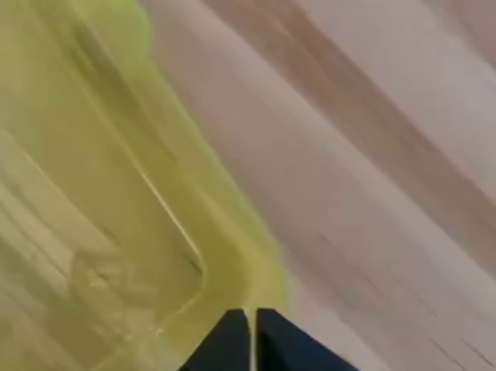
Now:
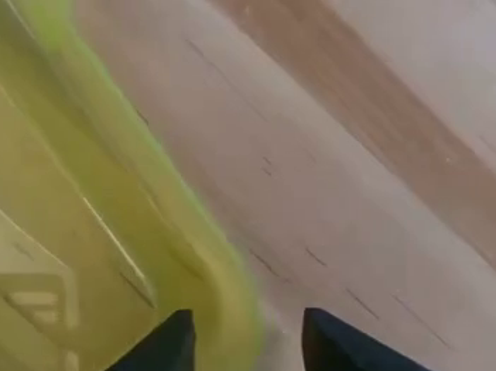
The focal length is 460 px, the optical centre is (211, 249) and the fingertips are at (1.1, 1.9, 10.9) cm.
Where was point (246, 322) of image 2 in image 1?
[276, 284]
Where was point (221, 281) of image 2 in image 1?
[256, 255]
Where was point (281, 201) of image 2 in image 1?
[303, 196]
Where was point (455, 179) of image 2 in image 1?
[437, 183]
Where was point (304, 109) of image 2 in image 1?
[320, 127]
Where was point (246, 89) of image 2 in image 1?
[277, 111]
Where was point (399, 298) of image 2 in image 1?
[394, 274]
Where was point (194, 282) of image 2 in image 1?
[235, 256]
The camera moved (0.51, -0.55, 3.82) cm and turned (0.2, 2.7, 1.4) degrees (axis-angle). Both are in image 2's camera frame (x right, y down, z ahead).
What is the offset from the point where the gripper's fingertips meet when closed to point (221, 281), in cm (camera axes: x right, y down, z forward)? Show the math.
Same point in image 1: (256, 255)
Lens distortion: small
Corrected for the turn = (256, 255) rotated by (-0.2, -2.7, -1.4) degrees = (234, 256)
Parallax in y = 256 − 281 = -25 px
Pixels from centre = 256 − 249 = 7 px
Depth = (focal length × move down − pixels from centre × move ahead) ÷ parallax = (460 × (-0.55) − 7 × 3.82) ÷ (-25) = (-253 − 26.74) ÷ (-25) = -279.74 ÷ (-25) = 11.2 cm
Right of the camera = (x − centre x) × depth ÷ focal length = (221 − 211) × 11.2 ÷ 460 = 0.2 cm
Down from the camera = (y − centre y) × depth ÷ focal length = (281 − 249) × 11.2 ÷ 460 = 0.8 cm
Offset = (right, down, depth) − fingertips = (0.2, 0.8, 11.2) − (1.1, 1.9, 10.9) = (-0.9, -1.1, 0.3) cm
Is that point where the fingertips would close? maybe
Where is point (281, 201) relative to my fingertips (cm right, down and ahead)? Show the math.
Same point in image 1: (303, 196)
Lens distortion: small
Corrected for the turn = (303, 196) rotated by (-0.2, -2.7, -1.4) degrees = (279, 196)
Parallax in y = 196 − 201 = -5 px, too small to triangulate
Depth ≈ 11.6 cm
Right of the camera = (x − centre x) × depth ÷ focal length = (281 − 211) × 11.6 ÷ 460 = 1.8 cm
Down from the camera = (y − centre y) × depth ÷ focal length = (201 − 249) × 11.6 ÷ 460 = -1.2 cm
Offset = (right, down, depth) − fingertips = (1.8, -1.2, 11.6) − (1.1, 1.9, 10.9) = (0.7, -3.1, 0.7) cm
Is that point where the fingertips would close? no
